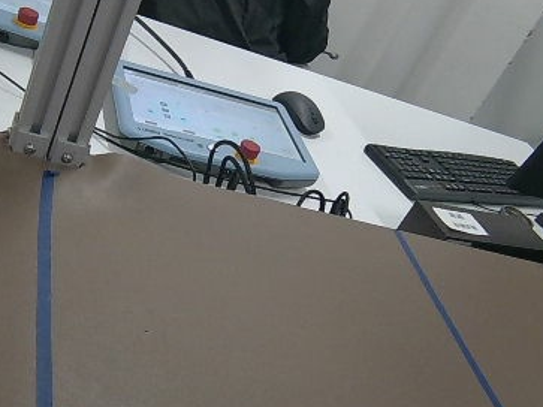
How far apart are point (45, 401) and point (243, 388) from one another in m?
0.12

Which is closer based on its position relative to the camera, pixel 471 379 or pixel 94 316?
pixel 94 316

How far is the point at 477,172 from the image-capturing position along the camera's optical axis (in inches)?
41.99

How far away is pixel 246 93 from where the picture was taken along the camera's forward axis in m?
0.93

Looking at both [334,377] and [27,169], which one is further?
[27,169]

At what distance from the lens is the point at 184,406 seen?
1.290 feet

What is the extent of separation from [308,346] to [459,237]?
0.30 metres

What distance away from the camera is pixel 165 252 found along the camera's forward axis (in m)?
0.49

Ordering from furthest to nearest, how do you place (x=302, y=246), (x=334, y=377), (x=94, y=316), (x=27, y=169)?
(x=302, y=246) > (x=27, y=169) > (x=334, y=377) > (x=94, y=316)

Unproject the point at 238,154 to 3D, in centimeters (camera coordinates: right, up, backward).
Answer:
(-3.8, 5.6, -80.3)

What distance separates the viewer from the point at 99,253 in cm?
46.5

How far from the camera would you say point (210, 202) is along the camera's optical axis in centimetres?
56.3

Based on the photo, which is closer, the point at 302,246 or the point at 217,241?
the point at 217,241

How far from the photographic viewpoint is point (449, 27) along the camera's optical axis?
2531mm

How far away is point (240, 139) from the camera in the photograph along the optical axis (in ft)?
2.78

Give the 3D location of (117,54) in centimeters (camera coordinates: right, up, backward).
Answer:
(-12.6, 12.2, -56.4)

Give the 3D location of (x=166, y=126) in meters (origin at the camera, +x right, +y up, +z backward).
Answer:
(-0.122, 0.090, -0.806)

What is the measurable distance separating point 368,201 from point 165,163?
0.886 ft

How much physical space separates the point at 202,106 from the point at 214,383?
1.697 feet

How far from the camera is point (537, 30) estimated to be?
2228 millimetres

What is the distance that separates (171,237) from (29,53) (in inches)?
19.26

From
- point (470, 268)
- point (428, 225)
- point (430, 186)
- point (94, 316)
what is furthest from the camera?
point (430, 186)

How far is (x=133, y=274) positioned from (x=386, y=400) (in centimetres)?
18.7
